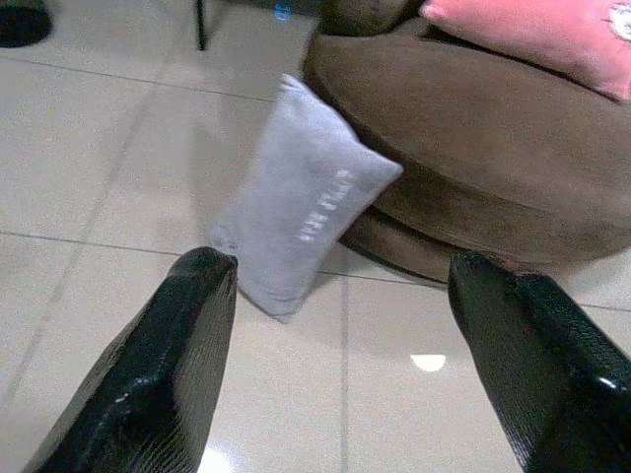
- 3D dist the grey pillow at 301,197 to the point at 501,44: 44.1 cm
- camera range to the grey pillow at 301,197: 59.8 cm
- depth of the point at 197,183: 92.7 cm
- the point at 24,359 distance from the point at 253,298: 38.1 cm
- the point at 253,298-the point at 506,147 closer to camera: the point at 506,147
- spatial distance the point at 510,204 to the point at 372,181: 21.1 cm
